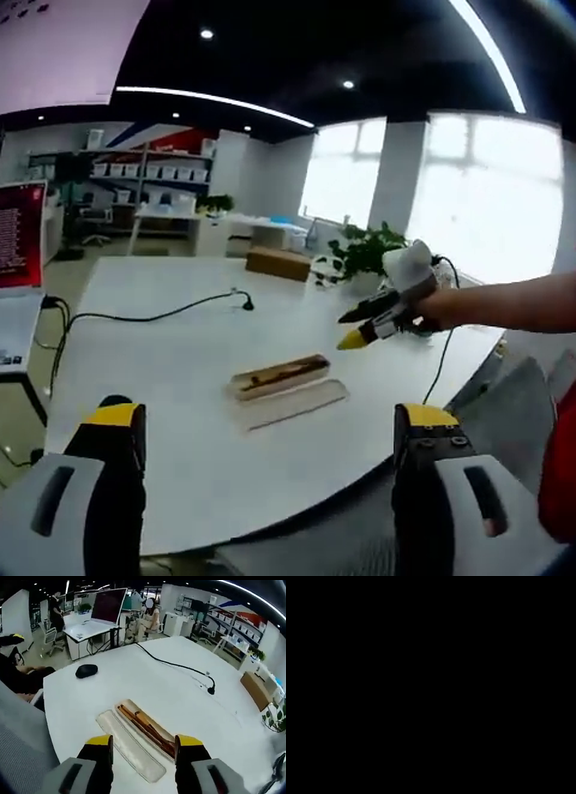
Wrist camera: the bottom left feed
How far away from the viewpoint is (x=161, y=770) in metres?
0.206

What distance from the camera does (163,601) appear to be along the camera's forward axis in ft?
14.603

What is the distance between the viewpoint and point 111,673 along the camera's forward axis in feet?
1.436

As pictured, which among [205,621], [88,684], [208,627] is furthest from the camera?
[205,621]

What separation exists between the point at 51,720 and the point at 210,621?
234.67 inches

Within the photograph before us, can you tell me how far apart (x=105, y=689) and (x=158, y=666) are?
27.3 centimetres

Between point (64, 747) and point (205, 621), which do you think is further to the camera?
point (205, 621)

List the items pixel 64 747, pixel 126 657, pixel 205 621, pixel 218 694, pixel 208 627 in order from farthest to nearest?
pixel 205 621, pixel 208 627, pixel 126 657, pixel 218 694, pixel 64 747

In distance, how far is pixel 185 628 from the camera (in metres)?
3.459

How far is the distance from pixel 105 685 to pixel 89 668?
0.116 meters

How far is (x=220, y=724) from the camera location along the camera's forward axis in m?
0.313

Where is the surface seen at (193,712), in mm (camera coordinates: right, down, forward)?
(177, 90, 343)

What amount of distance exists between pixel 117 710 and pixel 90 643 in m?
2.097

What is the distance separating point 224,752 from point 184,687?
0.304 metres

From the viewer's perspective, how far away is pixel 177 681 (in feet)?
1.474

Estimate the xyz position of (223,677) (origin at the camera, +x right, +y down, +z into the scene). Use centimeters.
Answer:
(49.8, -5.8, 54.2)

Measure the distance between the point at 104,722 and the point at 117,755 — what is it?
0.102 m

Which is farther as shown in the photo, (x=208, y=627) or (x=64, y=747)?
(x=208, y=627)

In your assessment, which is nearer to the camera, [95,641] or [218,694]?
[218,694]

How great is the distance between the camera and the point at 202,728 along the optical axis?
0.300 m

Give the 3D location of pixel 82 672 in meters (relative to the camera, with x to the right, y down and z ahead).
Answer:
(-0.245, -0.059, 0.394)

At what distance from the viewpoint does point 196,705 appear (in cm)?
36.5

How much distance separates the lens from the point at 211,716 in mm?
335
